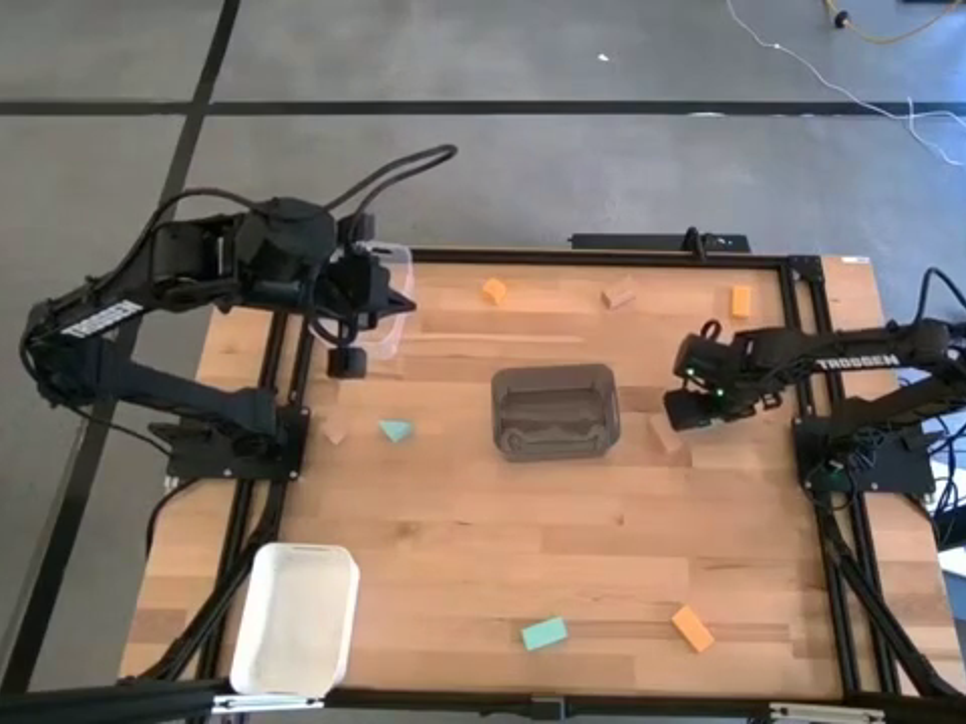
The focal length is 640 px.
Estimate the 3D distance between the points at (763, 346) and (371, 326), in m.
0.493
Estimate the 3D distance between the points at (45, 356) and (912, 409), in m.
0.985
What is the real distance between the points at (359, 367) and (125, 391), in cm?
30.1
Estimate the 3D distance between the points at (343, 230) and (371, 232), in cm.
3.4
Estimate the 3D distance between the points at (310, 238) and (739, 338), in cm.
58.3
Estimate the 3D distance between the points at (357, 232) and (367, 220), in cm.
1.7
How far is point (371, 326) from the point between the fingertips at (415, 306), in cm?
7.9
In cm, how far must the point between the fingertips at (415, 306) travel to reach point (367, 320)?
8.2
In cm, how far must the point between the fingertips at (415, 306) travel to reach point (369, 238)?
10.7
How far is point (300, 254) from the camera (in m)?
0.568
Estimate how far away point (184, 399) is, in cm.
82.0
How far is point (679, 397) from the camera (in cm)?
98.1
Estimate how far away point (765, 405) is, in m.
0.994
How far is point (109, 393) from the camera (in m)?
0.723
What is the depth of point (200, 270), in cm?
57.0
